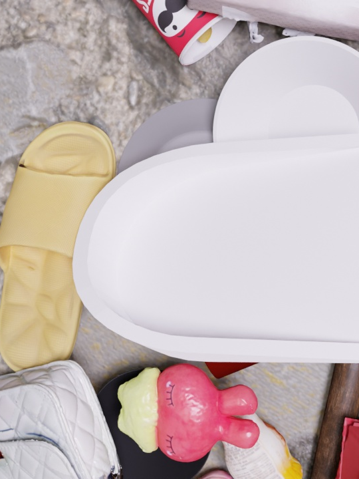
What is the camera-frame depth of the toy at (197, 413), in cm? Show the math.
Opposite edges: (117, 425), (257, 426)
Actual size parallel to the image plane ≈ 12.8 cm
Size in the image = √((257 - 117)² + (426 - 425)²) = 140 px
Focal length ≈ 610 px
Depth = focal length · actual size / size in the image = 610 · 12.8 / 140 = 55.8 cm
